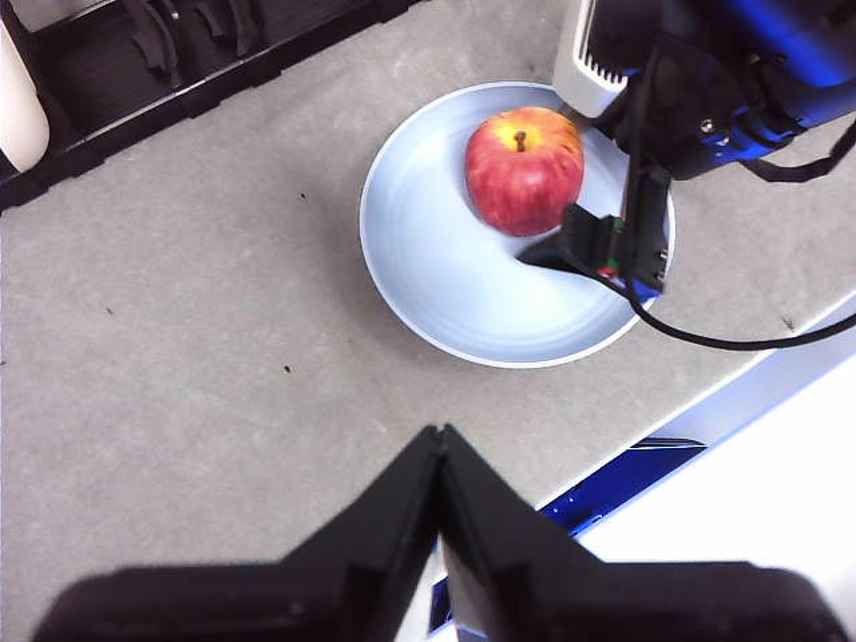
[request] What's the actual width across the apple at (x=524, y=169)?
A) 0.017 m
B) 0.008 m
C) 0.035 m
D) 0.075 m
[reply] D
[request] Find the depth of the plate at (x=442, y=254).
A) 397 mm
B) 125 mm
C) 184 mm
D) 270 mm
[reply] A
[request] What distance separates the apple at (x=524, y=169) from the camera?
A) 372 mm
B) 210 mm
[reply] A
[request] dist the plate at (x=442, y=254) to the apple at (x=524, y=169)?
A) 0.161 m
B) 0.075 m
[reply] B
